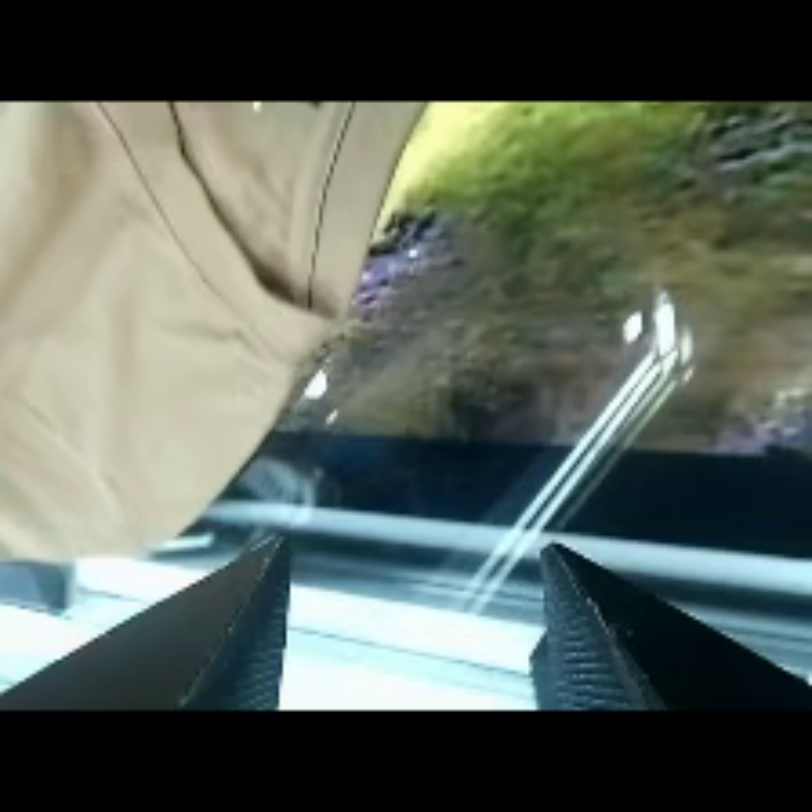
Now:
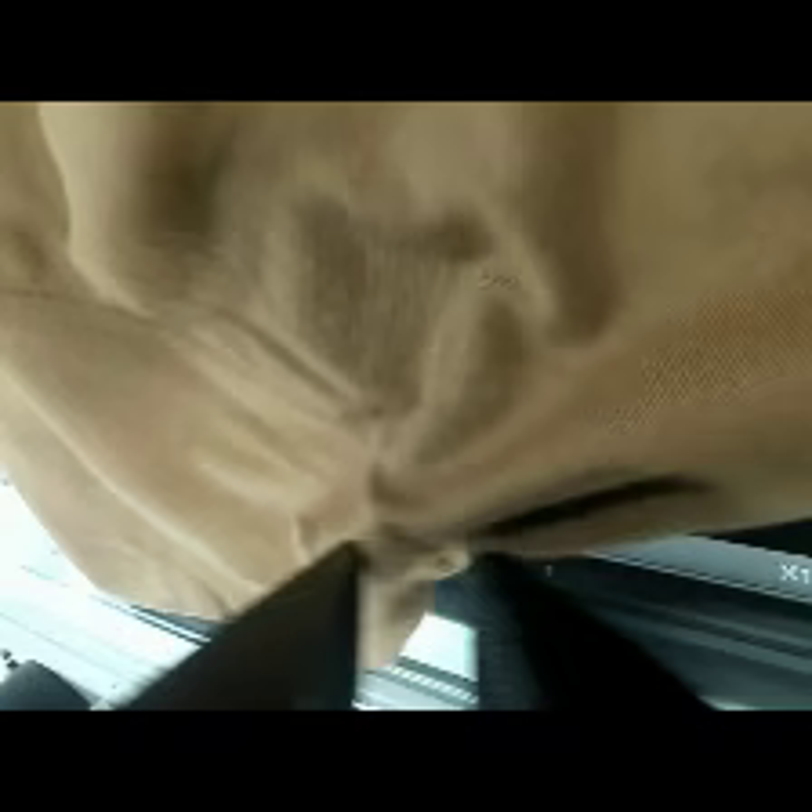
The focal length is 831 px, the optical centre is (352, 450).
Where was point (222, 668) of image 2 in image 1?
on the gripper
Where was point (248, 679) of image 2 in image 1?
on the gripper
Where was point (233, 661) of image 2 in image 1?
on the gripper
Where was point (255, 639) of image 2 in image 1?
on the gripper
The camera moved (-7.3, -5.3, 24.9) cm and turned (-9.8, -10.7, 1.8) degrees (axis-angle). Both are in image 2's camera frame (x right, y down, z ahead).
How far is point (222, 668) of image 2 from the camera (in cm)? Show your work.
Same point in image 1: it moves with the camera, so can't triangulate
Depth ≈ 11.2 cm
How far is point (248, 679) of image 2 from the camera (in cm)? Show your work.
Same point in image 1: it moves with the camera, so can't triangulate
Depth ≈ 10.9 cm
